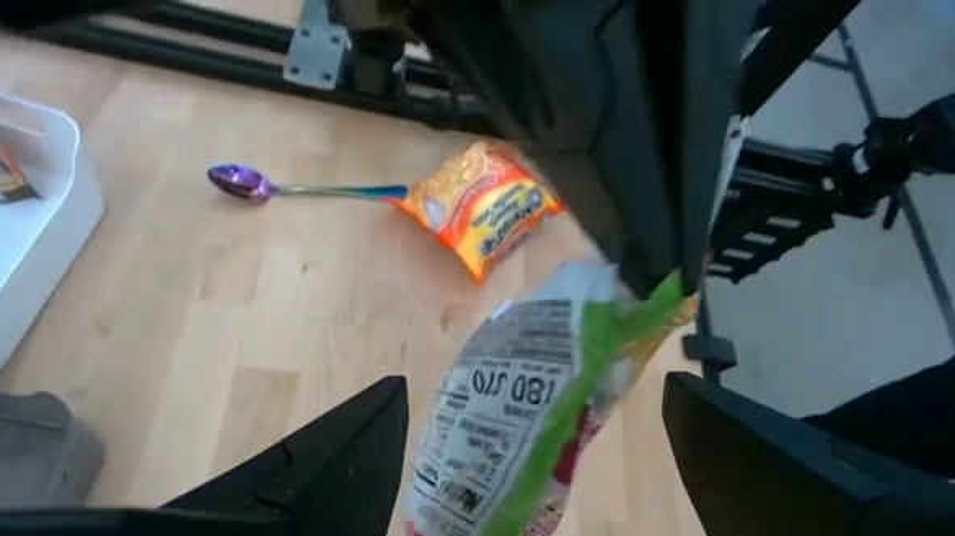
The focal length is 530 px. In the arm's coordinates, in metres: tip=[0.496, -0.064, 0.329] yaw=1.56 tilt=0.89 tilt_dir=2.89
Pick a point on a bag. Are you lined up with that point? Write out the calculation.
Bag: at (512, 427)
Going straight down, the gripper lands at: (532, 390)
Offset right in the picture ≈ -0.003 m
Offset up in the picture ≈ -0.007 m
Picture right, in the arm's axes = (cos(yaw), sin(yaw)) = (cos(1.56), sin(1.56)) = (0.011, 1.000)
Picture up, in the arm's axes = (-sin(yaw), cos(yaw)) = (-1.000, 0.011)
Move = offset right × picture right + offset up × picture up = -0.003 × (0.011, 1.000) + (-0.007) × (-1.000, 0.011) = (0.007, -0.003) m
Target = tip + move = (0.496, -0.064) + (0.007, -0.003) = (0.503, -0.067) m
Length of the move = √(0.007² + (-0.003)²) = 0.008 m
Lined up (within 0.02 m)? 0.008 < 0.02, so yes
